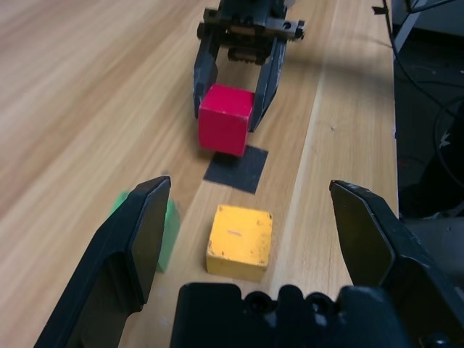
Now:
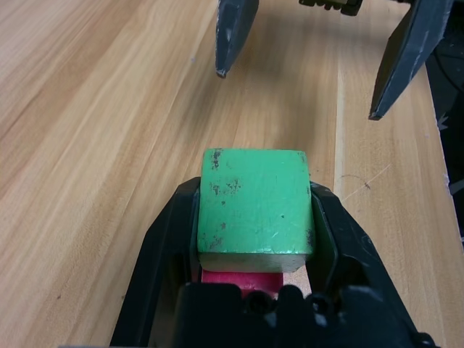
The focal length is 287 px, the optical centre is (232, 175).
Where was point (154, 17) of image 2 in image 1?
[193, 26]
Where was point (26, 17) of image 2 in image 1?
[108, 24]
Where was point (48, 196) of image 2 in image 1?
[119, 121]
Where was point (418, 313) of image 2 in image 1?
hidden
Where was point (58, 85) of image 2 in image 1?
[127, 63]
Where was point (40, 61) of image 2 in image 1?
[116, 49]
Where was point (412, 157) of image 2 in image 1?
[369, 115]
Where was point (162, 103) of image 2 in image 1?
hidden
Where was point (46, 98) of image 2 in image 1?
[119, 69]
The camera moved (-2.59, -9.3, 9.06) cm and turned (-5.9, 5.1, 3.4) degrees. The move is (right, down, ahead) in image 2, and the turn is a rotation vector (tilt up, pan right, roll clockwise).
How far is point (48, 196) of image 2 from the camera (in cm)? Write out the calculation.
Same point in image 1: (119, 121)
Lens distortion: small
Without the rotation = (119, 121) rotated by (5.9, -5.1, -3.4) degrees = (81, 95)
Shift in y = 95 - 196 = -101 px
Pixels from centre = 95 - 175 = -80 px
Depth = (focal length * move down - pixels from centre * move ahead) / shift = (287 * (-9.3) - (-80) * 9.06) / (-101) = (-2669.1 - (-724.8)) / (-101) = -1944.3 / (-101) = 19.3 cm
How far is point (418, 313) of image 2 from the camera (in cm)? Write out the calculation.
Same point in image 1: hidden, so can't triangulate
Depth by eye ~ 16.8 cm
